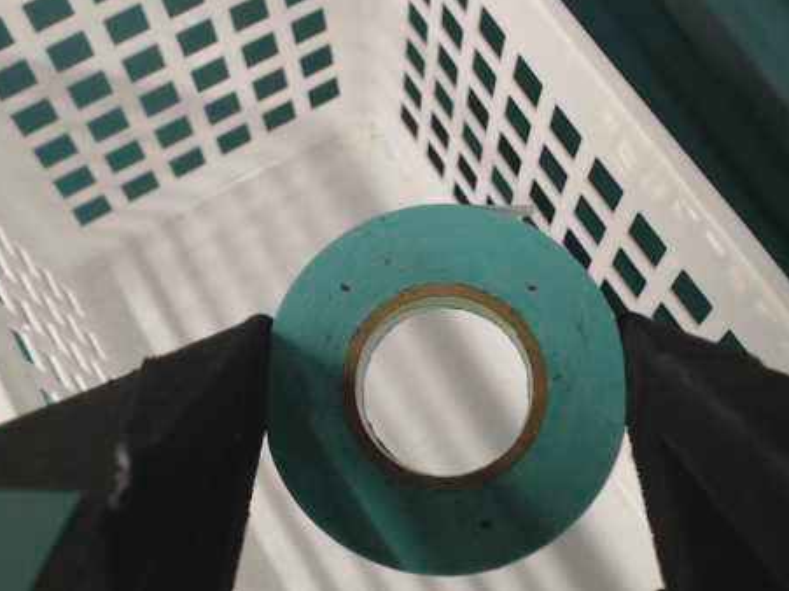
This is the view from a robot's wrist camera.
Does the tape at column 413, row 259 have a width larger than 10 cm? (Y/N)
N

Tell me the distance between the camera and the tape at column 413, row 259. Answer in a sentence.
It's 16.1 cm away.

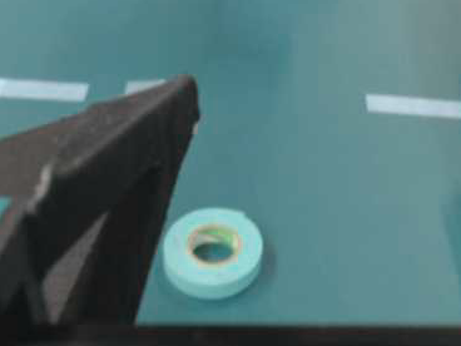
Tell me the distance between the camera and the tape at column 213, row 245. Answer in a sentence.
It's 45.4 cm away.

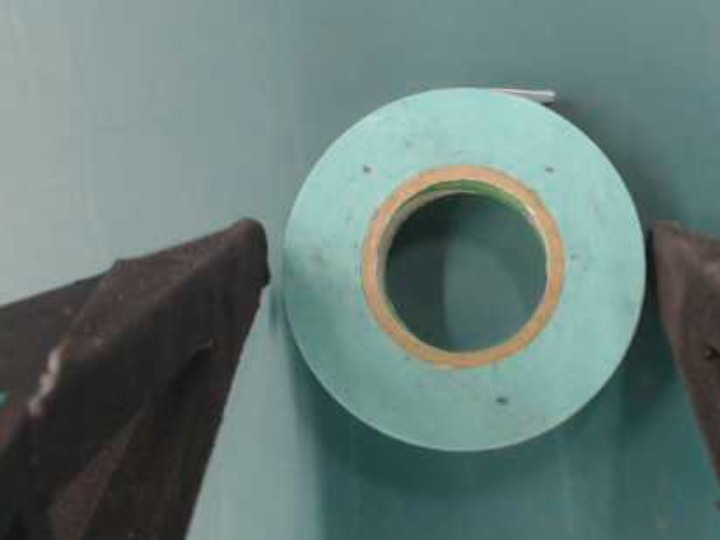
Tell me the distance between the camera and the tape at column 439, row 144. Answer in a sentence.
It's 17.0 cm away.

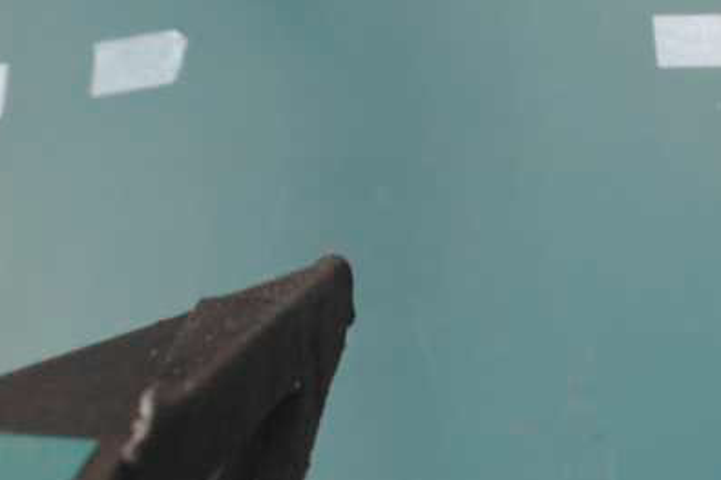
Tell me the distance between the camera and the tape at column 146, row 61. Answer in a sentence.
It's 35.1 cm away.

